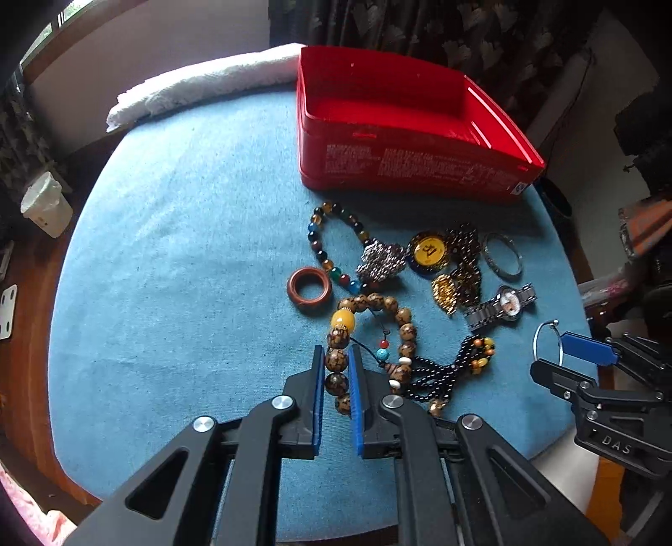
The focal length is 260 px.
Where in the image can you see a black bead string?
(445, 370)

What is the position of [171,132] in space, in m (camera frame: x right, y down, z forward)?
(-0.202, -0.189, 0.228)

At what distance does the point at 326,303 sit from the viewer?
0.559 ft

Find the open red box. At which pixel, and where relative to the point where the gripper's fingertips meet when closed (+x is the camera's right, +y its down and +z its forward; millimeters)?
(403,139), offset (50, -142, 32)

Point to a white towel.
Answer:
[202, 84]

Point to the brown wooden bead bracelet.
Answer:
[405, 332]

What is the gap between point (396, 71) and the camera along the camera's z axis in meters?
0.27

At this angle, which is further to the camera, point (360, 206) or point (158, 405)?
point (360, 206)

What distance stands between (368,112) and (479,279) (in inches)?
9.60

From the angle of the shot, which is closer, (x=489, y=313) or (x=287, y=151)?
(x=489, y=313)

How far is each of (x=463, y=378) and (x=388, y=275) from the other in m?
0.09

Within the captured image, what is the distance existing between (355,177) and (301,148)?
1.97 inches

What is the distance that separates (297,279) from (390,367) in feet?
0.27

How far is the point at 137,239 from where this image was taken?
17.1cm

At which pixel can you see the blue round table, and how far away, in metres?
(189,252), 0.172 metres

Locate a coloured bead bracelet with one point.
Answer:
[324,248]

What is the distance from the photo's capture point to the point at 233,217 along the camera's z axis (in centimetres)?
18.8

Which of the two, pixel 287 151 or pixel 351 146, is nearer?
pixel 351 146

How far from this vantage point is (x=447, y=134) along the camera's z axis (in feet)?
0.92

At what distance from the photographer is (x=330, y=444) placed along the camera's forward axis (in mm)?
134

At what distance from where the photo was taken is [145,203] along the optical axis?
0.607 feet

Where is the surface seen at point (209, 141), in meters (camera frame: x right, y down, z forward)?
(-0.137, -0.156, 0.223)

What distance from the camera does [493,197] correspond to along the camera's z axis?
22.6 centimetres
